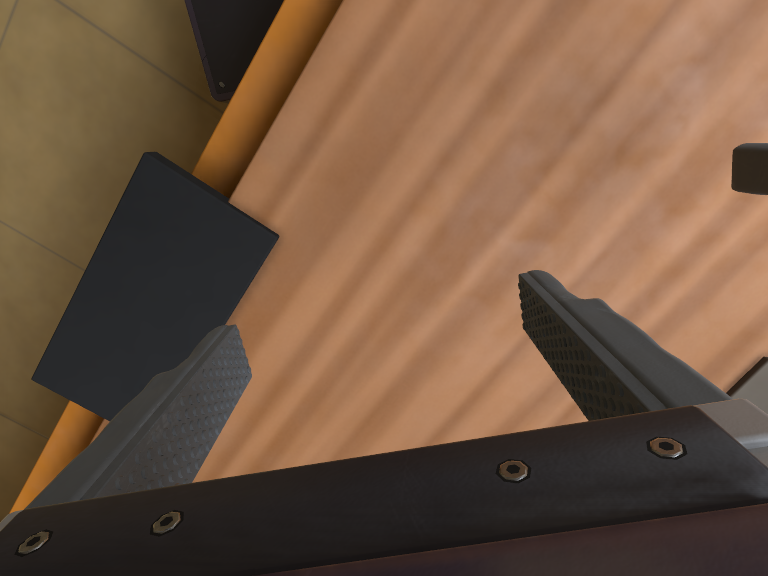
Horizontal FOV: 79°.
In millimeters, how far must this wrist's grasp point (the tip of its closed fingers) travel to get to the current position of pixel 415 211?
211

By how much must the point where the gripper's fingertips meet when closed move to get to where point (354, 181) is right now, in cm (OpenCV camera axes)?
(-2.2, -10.0, 18.7)

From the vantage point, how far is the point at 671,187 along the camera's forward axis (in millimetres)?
371

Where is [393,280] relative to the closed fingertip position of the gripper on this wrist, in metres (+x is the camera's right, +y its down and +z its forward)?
(0.010, -0.022, 0.212)

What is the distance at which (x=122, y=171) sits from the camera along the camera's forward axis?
1.086m

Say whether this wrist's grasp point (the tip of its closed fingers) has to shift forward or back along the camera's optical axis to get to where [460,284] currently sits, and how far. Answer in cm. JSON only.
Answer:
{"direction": "forward", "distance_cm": 21.3}

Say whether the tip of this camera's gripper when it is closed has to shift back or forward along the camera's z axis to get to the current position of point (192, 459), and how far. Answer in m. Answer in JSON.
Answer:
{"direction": "back", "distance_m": 0.050}

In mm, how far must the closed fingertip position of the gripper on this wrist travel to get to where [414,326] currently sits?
228

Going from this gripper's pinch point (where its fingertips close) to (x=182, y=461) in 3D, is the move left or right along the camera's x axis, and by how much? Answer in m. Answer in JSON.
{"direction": "left", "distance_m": 0.055}

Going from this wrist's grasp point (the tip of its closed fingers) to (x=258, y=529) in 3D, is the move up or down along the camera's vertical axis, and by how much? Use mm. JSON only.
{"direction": "down", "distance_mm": 17}

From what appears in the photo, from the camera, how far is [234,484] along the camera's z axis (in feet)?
0.241

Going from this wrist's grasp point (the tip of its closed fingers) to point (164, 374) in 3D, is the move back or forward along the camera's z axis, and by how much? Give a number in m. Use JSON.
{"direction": "back", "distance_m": 0.037}

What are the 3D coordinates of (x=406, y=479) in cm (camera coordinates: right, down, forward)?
(0.3, 2.8, 6.7)

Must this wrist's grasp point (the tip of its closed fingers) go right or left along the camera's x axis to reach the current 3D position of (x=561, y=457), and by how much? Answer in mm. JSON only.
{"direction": "right", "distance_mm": 26}

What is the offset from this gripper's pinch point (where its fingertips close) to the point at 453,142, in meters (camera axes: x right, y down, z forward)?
(0.055, -0.128, 0.177)

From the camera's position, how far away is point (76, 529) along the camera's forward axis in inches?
2.77

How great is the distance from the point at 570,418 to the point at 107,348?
0.425m

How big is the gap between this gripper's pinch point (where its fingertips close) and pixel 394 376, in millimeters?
249

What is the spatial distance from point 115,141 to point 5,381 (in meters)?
0.740

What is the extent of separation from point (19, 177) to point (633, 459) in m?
1.388
